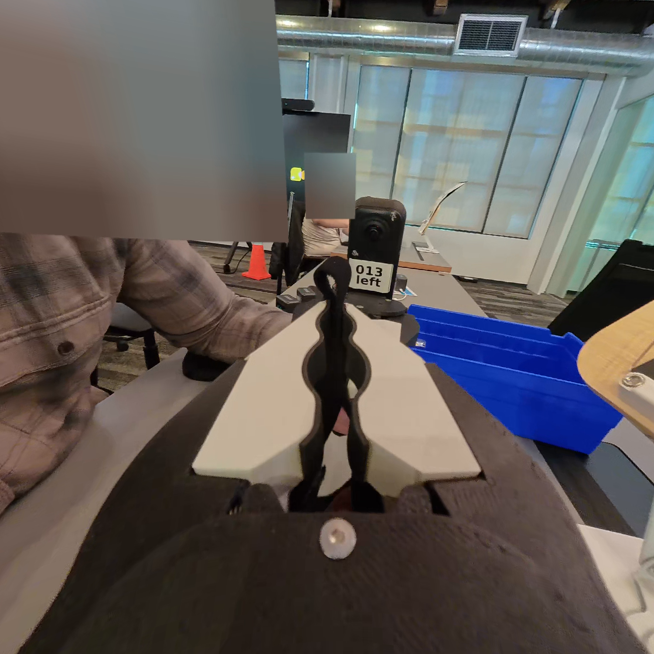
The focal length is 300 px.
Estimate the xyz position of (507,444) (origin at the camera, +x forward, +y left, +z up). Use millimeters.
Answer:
(68, -43, -28)

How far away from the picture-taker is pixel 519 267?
15.335ft

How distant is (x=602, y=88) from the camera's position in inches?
148.56

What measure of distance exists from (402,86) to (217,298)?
17.216ft

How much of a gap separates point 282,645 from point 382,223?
23.9cm

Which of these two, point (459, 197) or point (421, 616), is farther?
point (459, 197)

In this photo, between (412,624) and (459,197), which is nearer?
(412,624)

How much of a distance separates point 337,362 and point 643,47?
537.9 centimetres

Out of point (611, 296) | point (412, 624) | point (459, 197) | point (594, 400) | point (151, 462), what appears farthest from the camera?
point (459, 197)

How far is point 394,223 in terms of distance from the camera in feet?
0.769

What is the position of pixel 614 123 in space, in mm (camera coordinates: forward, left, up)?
(3723, -3654, 2573)

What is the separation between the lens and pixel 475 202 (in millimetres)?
4592

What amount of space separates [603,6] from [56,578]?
5.760m

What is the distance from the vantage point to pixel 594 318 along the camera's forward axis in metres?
0.999

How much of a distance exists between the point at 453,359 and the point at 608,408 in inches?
7.21

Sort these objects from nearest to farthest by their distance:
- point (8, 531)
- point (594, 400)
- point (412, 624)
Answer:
point (412, 624), point (8, 531), point (594, 400)

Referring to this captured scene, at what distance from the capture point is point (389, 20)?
11.392 feet

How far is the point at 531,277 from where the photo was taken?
4673 mm

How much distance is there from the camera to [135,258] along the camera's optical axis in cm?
34.2

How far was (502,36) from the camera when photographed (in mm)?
3239

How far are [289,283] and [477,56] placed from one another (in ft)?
11.330

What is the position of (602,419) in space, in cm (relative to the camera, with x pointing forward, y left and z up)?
(34.8, -33.5, -11.2)

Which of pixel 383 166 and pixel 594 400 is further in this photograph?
pixel 383 166
